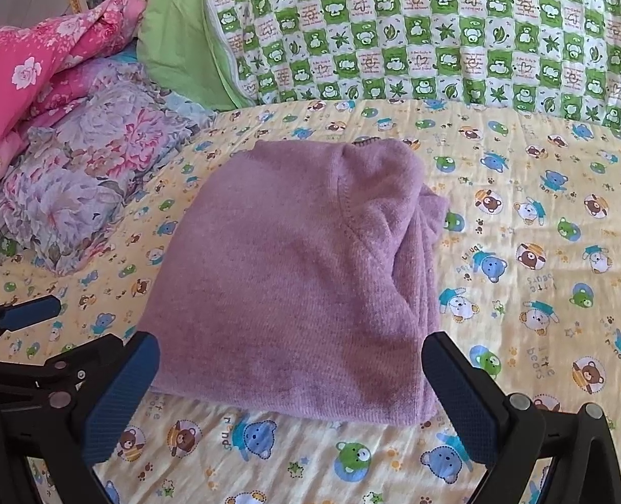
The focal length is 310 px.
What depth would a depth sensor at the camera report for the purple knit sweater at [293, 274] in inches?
8.7 inches
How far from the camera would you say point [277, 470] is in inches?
6.6 inches
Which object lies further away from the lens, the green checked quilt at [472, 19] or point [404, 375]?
the green checked quilt at [472, 19]
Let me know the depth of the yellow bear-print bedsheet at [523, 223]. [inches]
10.5 inches
